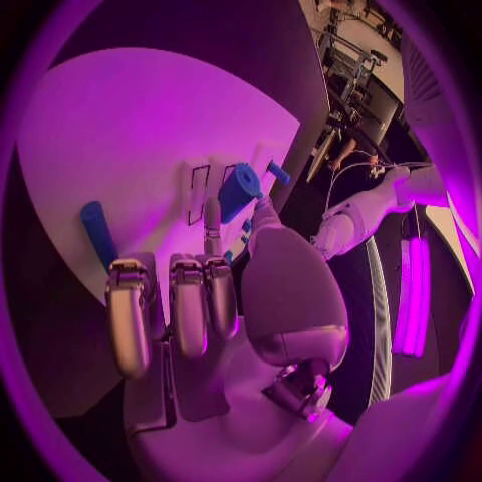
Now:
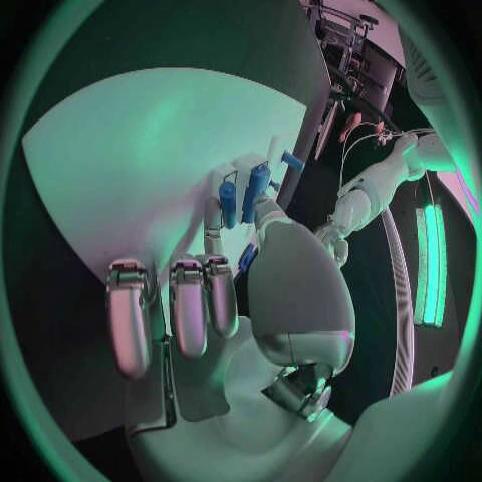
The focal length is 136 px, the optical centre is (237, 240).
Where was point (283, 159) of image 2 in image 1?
[269, 168]
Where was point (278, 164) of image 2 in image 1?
[264, 173]
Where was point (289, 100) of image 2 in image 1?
[281, 110]
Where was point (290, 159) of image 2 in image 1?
[278, 171]
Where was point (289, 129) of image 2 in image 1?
[279, 139]
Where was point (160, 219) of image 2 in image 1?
[121, 201]
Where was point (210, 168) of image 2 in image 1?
[181, 158]
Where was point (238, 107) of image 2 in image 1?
[220, 100]
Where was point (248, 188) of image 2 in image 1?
[222, 188]
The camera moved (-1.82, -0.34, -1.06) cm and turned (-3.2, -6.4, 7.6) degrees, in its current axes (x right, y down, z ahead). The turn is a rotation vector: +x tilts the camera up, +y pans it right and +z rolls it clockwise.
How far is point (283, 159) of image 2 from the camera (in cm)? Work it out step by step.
Same point in image 1: (269, 168)
Lens distortion: too large to triangulate
Estimated depth ≈ 22.7 cm
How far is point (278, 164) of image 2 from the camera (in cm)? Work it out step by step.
Same point in image 1: (264, 173)
Lens distortion: too large to triangulate
Estimated depth ≈ 23.6 cm
